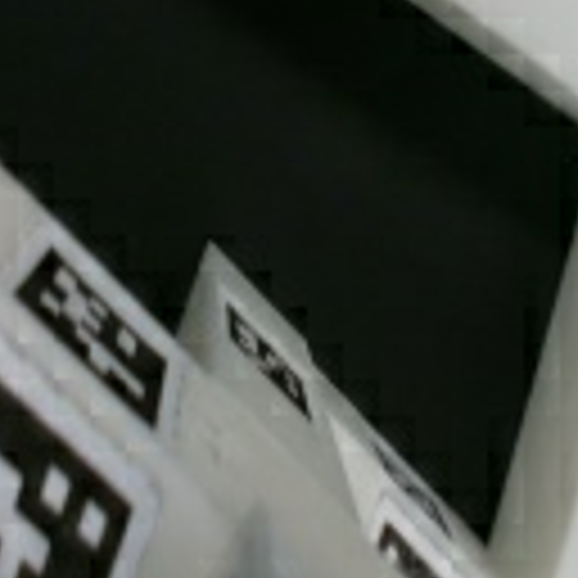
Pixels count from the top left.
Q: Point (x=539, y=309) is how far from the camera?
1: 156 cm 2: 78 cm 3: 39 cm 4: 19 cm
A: 4
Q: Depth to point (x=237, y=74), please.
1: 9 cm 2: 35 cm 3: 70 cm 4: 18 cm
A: 4
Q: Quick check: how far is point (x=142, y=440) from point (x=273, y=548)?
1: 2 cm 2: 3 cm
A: 1
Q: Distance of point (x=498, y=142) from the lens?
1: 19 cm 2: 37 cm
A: 1
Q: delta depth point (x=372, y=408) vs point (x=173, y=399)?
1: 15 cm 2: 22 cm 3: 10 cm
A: 3
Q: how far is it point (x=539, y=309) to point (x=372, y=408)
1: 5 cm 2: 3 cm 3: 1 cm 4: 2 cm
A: 1
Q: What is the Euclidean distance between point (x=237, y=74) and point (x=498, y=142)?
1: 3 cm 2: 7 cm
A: 2
